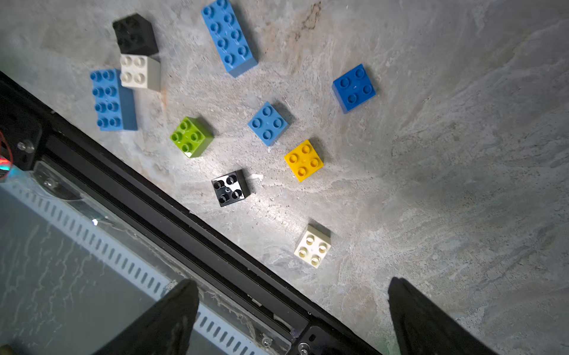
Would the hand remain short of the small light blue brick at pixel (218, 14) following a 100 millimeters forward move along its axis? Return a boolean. True
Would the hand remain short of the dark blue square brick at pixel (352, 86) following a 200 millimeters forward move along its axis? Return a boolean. False
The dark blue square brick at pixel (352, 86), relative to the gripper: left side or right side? Looks like right.
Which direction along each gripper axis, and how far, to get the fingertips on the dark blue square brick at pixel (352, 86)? The fingertips will meet the dark blue square brick at pixel (352, 86) after a gripper-frame move of 61 millimeters to the right, 72 millimeters up and 155 millimeters forward.
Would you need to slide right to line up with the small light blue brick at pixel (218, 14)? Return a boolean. False
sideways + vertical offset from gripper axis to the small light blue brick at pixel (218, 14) Shift 77 millimeters to the left and 135 millimeters up.
